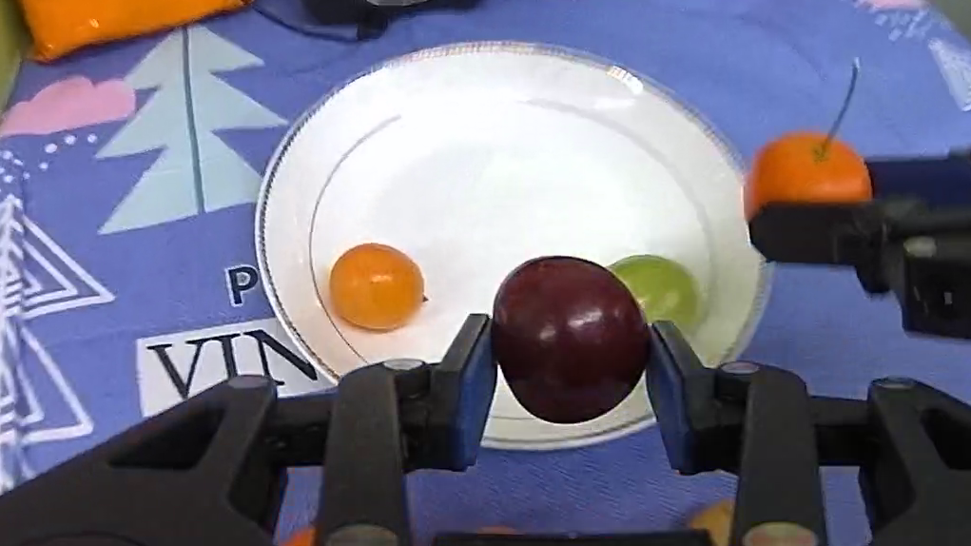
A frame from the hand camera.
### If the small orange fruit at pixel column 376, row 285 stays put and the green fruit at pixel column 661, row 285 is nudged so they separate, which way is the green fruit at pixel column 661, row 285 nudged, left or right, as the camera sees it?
Right

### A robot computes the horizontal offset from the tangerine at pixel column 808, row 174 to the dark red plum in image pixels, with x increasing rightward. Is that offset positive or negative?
Negative

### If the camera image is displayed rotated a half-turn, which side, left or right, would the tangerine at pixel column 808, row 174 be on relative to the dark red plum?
Left

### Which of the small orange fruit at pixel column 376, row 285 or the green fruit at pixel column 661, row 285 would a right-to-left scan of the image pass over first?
The green fruit

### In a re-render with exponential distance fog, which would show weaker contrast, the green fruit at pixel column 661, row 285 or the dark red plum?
The green fruit

